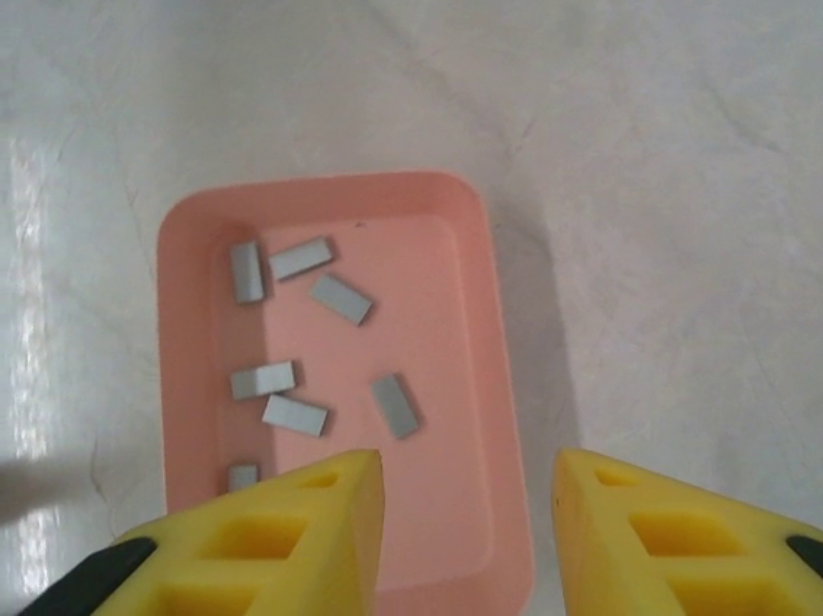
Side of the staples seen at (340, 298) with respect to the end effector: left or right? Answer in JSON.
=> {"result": "left"}
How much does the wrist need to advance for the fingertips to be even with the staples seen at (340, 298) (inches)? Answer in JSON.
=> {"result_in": 6.2}
